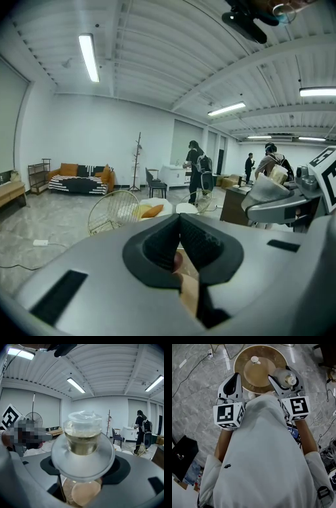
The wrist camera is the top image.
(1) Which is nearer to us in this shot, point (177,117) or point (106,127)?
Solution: point (106,127)
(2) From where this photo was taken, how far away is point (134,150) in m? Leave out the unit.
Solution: 3.00
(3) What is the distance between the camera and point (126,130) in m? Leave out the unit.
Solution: 2.83
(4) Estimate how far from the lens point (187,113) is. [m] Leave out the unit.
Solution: 3.36
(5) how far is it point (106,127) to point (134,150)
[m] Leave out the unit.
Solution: 1.06
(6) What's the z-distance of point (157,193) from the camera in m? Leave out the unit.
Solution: 2.84
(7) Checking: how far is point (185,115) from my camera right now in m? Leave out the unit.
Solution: 3.35
